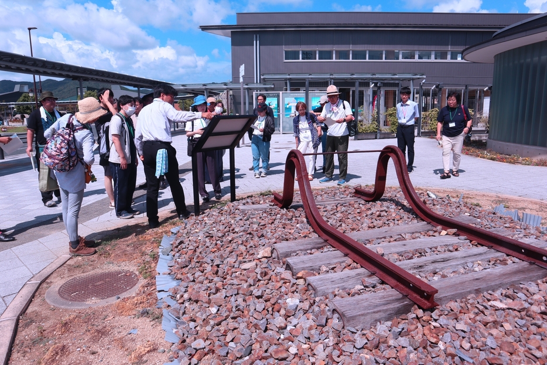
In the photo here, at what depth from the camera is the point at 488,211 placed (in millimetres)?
5289

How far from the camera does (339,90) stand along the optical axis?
27156 mm

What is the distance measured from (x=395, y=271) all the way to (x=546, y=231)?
2683 millimetres

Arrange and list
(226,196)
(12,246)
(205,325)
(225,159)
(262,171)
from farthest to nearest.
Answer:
1. (225,159)
2. (262,171)
3. (226,196)
4. (12,246)
5. (205,325)

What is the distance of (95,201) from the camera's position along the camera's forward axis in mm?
7469

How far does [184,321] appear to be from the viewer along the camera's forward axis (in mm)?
2908

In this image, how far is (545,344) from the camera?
2.34 metres

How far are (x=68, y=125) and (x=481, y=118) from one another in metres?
24.1

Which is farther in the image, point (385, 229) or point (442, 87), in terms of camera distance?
point (442, 87)

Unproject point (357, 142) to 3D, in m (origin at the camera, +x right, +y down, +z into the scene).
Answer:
(3.76, -1.78, 17.34)

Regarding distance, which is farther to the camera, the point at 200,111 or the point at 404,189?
the point at 200,111

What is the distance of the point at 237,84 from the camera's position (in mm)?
20578

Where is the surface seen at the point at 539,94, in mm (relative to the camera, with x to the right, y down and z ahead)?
(7507, -2500, 10969)

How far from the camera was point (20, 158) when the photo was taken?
15219 millimetres

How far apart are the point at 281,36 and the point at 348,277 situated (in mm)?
27238

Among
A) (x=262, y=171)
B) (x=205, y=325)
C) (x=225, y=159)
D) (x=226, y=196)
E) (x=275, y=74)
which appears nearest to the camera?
(x=205, y=325)

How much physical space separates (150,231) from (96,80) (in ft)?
57.2

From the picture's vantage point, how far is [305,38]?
28.0m

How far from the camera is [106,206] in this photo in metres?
7.03

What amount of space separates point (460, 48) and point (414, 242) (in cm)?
3048

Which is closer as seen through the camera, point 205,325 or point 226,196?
point 205,325

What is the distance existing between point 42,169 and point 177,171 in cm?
222

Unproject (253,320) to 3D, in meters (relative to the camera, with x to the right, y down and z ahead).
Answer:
(-0.14, 0.98, 2.76)
